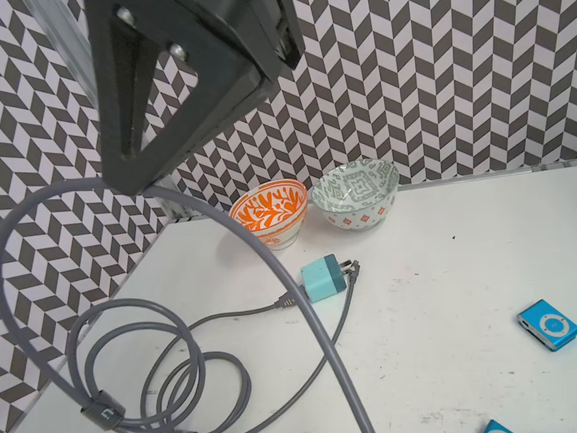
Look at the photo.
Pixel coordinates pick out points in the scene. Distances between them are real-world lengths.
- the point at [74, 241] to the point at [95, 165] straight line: 11.7 centimeters
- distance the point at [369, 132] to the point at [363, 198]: 11.3 centimeters
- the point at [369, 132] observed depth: 54.4 centimeters
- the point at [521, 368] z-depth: 26.1 centimeters
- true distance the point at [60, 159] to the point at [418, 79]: 51.3 centimeters
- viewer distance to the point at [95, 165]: 58.5 centimeters
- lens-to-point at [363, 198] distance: 49.1 centimeters
